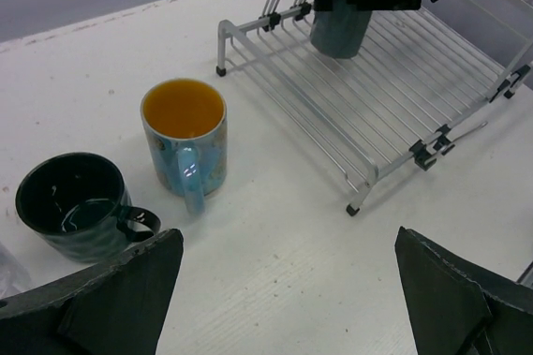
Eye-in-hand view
[INFO] depth to the dark teal mug located at 73,199: 0.38 m
[INFO] more distant: the light blue mug located at 184,110 or the dish rack: the dish rack
[INFO] required jaw opening for the light blue mug located at 184,110: 0.08 m
